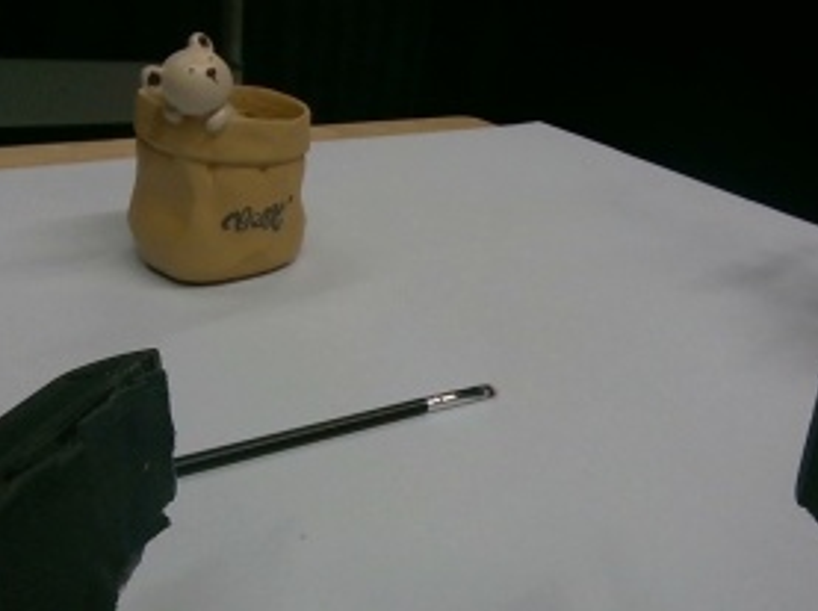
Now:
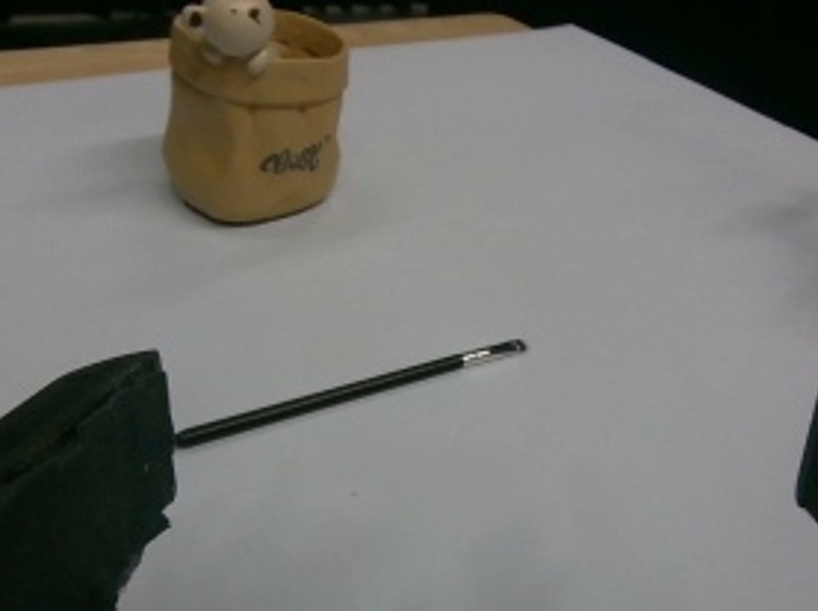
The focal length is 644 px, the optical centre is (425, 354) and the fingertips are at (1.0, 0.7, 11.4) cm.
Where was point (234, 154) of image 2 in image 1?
[195, 211]
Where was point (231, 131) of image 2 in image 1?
[191, 188]
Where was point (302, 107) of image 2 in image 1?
[263, 167]
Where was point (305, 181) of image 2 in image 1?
[268, 241]
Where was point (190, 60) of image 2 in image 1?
[152, 123]
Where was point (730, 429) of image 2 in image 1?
[714, 464]
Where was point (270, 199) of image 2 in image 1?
[232, 257]
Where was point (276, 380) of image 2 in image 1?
[233, 426]
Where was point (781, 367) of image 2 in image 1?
[761, 406]
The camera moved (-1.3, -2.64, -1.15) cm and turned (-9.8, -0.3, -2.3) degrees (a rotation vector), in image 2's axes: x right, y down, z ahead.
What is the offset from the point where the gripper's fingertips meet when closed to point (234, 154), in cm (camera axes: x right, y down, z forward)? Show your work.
Match in image 1: (195, 211)
Lens distortion: small
Corrected for the turn = (195, 211) rotated by (9.8, 0.3, 2.3) degrees = (194, 80)
Parallax in y = 80 - 154 = -74 px
Pixels from centre = 80 - 354 = -274 px
Depth = (focal length · move down - pixels from centre · move ahead) / parallax = (644 · (-2.64) - (-274) · (-1.15)) / (-74) = (-1700.16 - 315.1) / (-74) = -2015.26 / (-74) = 27.2 cm
Right of the camera = (x - centre x) · depth / focal length = (234 - 425) · 27.2 / 644 = -8.1 cm
Down from the camera = (y - centre y) · depth / focal length = (154 - 354) · 27.2 / 644 = -8.4 cm
Offset = (right, down, depth) - fingertips = (-8.1, -8.4, 27.2) - (1.0, 0.7, 11.4) = (-9.1, -9.1, 15.8) cm
Between the fingers? no
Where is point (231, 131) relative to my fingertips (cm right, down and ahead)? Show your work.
Match in image 1: (191, 188)
Lens distortion: small
Corrected for the turn = (191, 188) rotated by (9.8, 0.3, 2.3) degrees = (190, 54)
Parallax in y = 54 - 131 = -77 px
Pixels from centre = 54 - 354 = -300 px
Depth = (focal length · move down - pixels from centre · move ahead) / parallax = (644 · (-2.64) - (-300) · (-1.15)) / (-77) = (-1700.16 - 345) / (-77) = -2045.16 / (-77) = 26.6 cm
Right of the camera = (x - centre x) · depth / focal length = (231 - 425) · 26.6 / 644 = -8.0 cm
Down from the camera = (y - centre y) · depth / focal length = (131 - 354) · 26.6 / 644 = -9.2 cm
Offset = (right, down, depth) - fingertips = (-8.0, -9.2, 26.6) - (1.0, 0.7, 11.4) = (-9.0, -9.9, 15.2) cm
Between the fingers? no
